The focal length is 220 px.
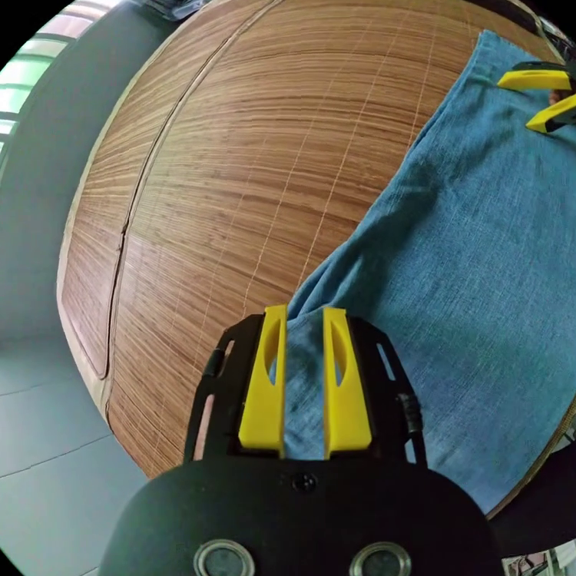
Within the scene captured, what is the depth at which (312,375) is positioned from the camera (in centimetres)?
18.9

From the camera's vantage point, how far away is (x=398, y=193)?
163 mm

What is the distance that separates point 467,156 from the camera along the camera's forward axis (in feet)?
0.463

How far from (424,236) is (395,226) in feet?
0.087

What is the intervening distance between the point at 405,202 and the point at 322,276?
0.323 ft

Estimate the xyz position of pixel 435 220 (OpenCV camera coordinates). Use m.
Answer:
(0.125, -0.062, 0.157)

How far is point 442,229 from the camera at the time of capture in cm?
15.4

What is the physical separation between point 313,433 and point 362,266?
0.164 m

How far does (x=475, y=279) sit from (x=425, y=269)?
46mm

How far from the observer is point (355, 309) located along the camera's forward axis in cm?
17.6

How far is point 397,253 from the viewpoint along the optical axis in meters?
0.169

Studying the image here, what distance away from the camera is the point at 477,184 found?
0.143 meters

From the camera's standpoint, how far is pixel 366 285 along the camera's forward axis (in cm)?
17.4

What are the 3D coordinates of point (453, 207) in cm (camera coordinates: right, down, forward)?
(14.3, -7.6, 15.1)

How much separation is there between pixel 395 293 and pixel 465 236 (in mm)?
83

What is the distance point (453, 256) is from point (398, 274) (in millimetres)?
52

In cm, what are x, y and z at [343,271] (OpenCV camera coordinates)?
(4.7, -1.5, 18.1)

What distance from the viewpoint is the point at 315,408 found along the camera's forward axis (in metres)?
0.183
